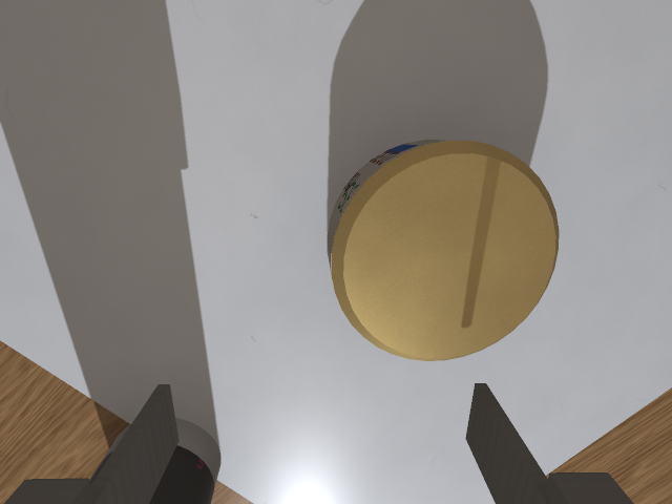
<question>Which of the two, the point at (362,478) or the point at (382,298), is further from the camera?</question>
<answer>That would be the point at (362,478).</answer>
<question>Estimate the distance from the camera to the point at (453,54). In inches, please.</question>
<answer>The camera is 5.4in from the point at (453,54).</answer>
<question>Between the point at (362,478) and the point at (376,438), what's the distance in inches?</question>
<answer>About 1.1in.</answer>
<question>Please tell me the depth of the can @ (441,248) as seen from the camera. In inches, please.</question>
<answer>4.8in, roughly.</answer>
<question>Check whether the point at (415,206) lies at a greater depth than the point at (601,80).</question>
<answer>no</answer>
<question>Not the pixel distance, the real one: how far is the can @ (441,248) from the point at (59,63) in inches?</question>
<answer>About 6.0in.</answer>
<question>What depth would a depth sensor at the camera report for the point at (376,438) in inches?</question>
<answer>It's about 7.5in away.</answer>
